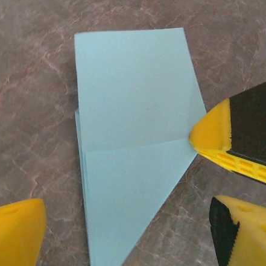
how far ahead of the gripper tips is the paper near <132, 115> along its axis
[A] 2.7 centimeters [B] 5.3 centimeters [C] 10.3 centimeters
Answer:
C
